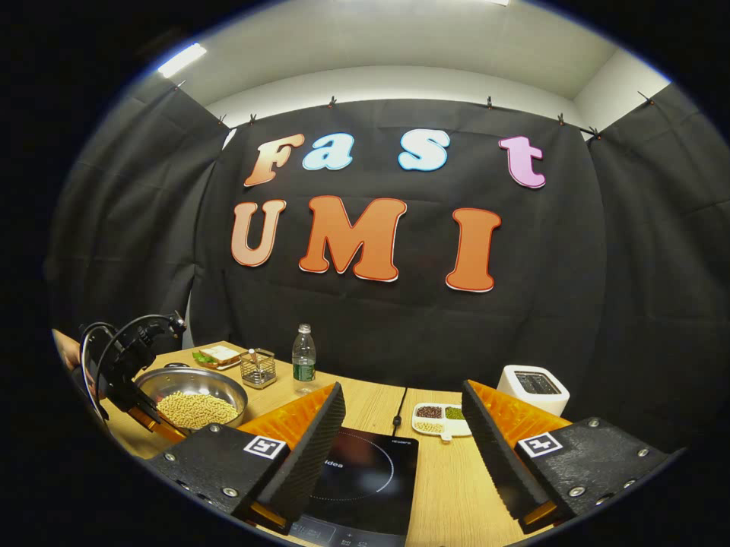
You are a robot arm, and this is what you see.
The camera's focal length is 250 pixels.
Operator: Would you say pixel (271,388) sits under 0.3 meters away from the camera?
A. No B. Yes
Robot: A
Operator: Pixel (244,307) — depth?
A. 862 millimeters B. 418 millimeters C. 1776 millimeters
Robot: A
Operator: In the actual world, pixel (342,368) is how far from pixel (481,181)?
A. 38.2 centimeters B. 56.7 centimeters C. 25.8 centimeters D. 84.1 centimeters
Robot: D
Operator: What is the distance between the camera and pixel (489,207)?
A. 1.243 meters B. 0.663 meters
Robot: B
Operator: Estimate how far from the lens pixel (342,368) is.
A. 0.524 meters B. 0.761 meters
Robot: B
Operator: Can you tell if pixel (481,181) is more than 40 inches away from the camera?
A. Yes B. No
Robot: B
